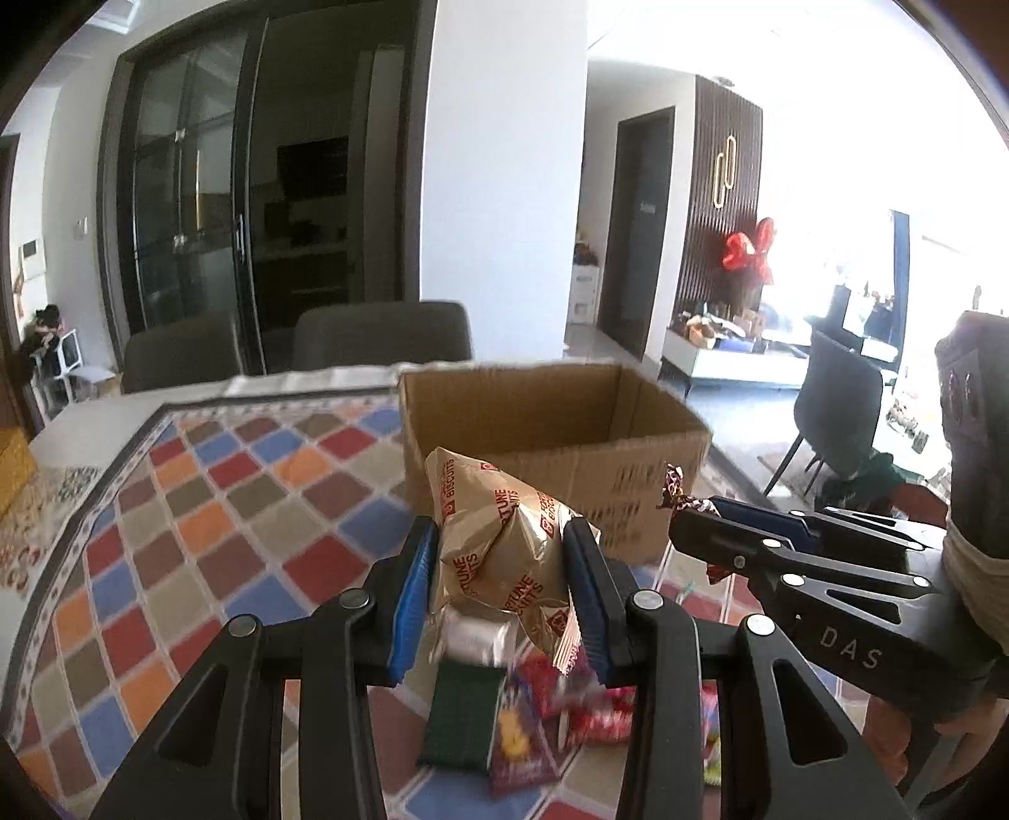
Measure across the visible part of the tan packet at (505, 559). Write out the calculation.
Physical size ≈ 3.6 cm
Edge pixels: (438, 562), (562, 558)
Size in the image = sqrt((562 - 438)^2 + (562 - 558)^2) = 124 px
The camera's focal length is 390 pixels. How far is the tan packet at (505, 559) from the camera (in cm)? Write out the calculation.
Depth = focal length * physical size / size in the image = 390 * 3.6 / 124 = 11.3 cm
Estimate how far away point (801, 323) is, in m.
2.589
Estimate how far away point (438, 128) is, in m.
1.048
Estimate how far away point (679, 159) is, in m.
1.971
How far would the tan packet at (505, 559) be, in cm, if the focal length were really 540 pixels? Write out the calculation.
Depth = focal length * physical size / size in the image = 540 * 3.6 / 124 = 15.7 cm
